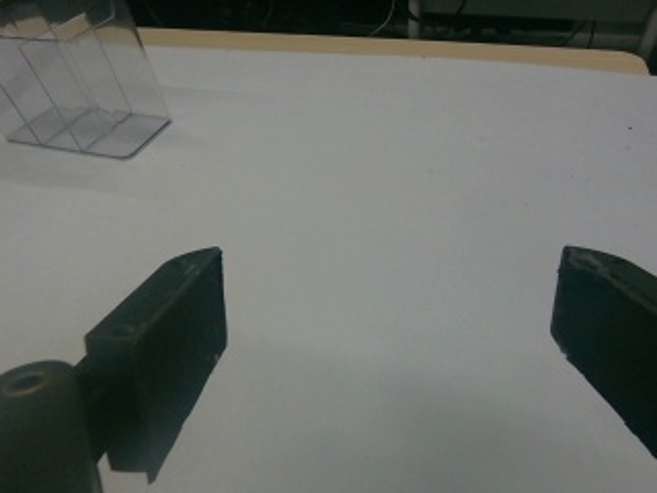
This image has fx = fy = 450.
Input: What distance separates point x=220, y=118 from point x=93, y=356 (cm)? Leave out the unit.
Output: 31
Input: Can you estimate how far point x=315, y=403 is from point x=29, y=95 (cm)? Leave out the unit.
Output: 28
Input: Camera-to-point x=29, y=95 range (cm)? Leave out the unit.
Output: 30
